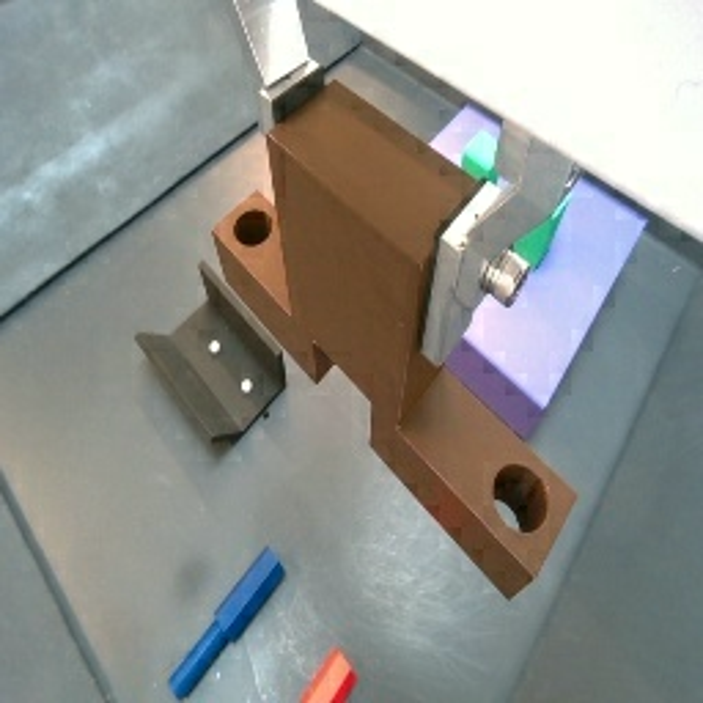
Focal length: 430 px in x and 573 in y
viewer distance to pixel 135,506 (inches) = 14.9
foreground pick, pixel 212,421 vs pixel 185,141 = pixel 212,421
pixel 204,594 depth value (inches) = 13.7
measured depth of pixel 275,232 (inches) = 7.9
pixel 388,498 camera distance (inches) = 15.1
pixel 127,646 camera depth (inches) = 13.1
